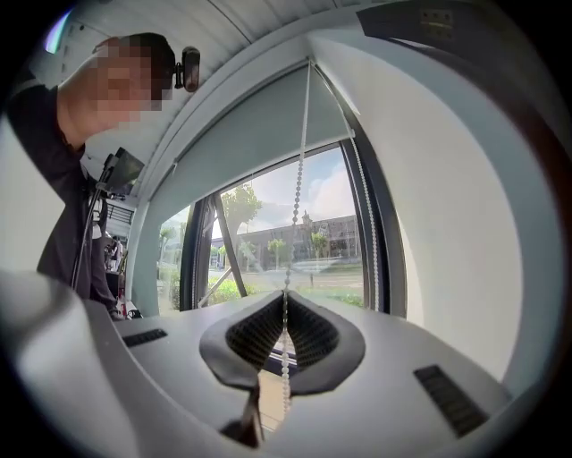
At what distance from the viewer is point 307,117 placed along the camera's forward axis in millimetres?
448

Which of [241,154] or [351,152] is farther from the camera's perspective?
[241,154]

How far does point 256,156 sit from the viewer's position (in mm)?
553

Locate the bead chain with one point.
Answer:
(295, 198)

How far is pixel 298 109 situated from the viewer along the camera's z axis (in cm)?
49.2

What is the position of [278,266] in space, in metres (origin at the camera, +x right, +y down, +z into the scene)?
(-0.041, 0.204, 0.688)

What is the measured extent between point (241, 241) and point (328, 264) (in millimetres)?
510

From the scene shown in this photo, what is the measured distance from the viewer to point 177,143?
1143mm

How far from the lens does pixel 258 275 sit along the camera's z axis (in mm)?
752

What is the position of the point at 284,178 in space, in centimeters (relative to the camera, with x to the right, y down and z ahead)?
(-0.8, -23.0, 62.0)

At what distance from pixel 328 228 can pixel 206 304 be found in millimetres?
785

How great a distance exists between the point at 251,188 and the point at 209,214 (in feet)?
1.09

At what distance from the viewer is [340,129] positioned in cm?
37.3

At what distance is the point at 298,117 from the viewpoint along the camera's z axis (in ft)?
1.57

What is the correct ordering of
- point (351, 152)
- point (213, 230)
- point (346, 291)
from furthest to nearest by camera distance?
1. point (213, 230)
2. point (346, 291)
3. point (351, 152)

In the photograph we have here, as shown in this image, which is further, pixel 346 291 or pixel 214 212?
pixel 214 212

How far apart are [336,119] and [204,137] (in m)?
1.23

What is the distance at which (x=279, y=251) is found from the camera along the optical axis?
67.9cm
